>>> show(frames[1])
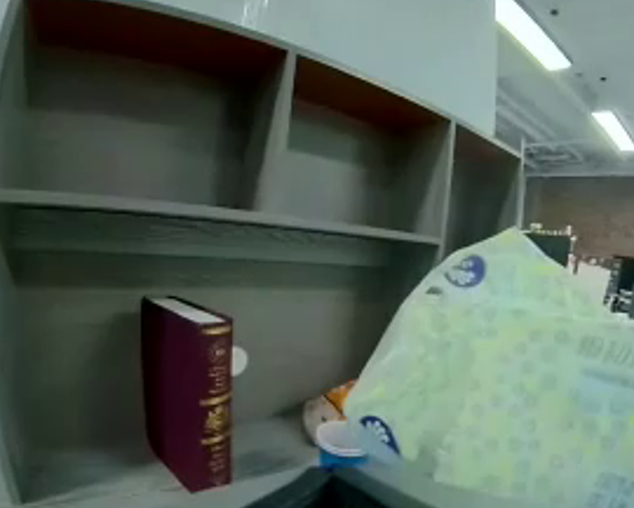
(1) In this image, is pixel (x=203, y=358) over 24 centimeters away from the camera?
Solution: yes
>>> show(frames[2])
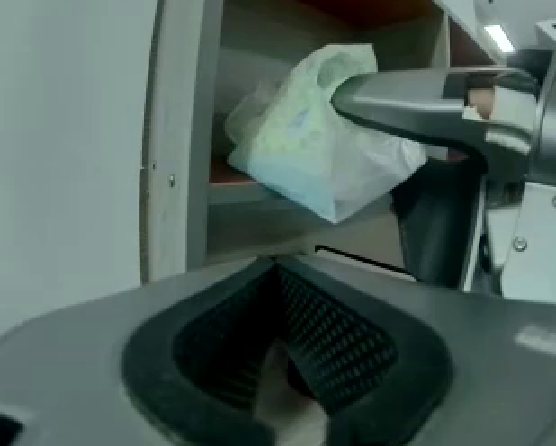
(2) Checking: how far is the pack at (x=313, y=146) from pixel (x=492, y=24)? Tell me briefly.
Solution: Roughly 409.9 centimeters.
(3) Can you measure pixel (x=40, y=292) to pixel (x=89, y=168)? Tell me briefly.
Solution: Around 13.3 centimeters.
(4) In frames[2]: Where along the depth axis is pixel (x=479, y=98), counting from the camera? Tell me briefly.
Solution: 10.8 centimeters, roughly.
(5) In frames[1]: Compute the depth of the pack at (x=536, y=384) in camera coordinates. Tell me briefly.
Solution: 11.0 centimeters.
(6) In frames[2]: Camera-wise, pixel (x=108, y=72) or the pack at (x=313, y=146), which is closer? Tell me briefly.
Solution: That's the pack at (x=313, y=146).
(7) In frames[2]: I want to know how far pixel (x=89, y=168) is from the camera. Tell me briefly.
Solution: 21.0 centimeters, roughly.
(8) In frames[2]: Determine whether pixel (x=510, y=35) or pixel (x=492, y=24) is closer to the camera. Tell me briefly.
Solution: Pixel (x=492, y=24) is the nearer one.
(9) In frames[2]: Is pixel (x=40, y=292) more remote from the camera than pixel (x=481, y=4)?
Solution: no
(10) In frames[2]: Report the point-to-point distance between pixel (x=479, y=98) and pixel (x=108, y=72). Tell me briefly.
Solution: That's roughly 27.6 centimeters.
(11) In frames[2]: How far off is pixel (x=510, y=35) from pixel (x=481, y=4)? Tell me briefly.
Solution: Straight line: 115.8 centimeters.
